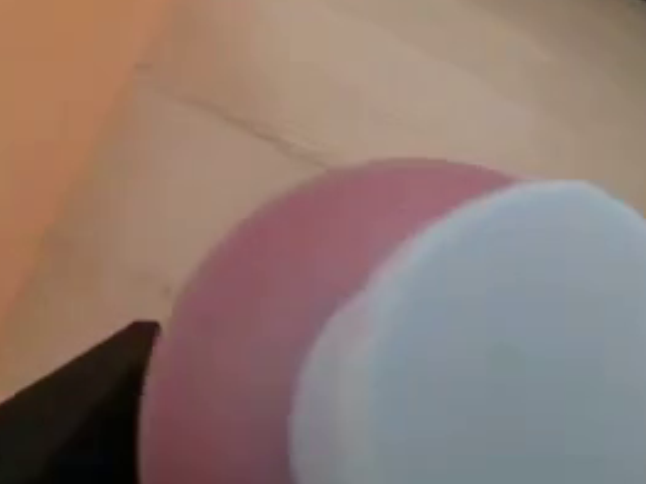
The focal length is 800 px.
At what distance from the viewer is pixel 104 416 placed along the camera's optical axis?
0.08 m

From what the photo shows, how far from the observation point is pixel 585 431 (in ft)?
0.16

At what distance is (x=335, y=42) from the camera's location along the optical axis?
226mm

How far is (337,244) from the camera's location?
0.07 metres

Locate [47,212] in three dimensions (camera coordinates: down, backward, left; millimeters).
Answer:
(-8, -198, 69)

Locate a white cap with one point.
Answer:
(585,411)

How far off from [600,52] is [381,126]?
75mm

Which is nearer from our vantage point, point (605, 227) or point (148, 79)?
point (605, 227)

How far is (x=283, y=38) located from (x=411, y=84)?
3.9 centimetres

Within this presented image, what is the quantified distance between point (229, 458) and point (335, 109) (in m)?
0.17

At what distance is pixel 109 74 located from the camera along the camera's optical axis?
0.687ft

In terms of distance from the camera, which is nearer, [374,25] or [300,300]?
[300,300]

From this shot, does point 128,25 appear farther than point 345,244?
Yes

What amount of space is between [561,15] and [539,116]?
0.115ft

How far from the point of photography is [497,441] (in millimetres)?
47

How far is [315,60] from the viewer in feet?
0.73

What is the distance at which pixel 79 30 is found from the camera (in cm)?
21.1

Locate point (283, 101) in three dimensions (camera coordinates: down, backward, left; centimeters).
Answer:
(-3.9, -21.8, 1.1)
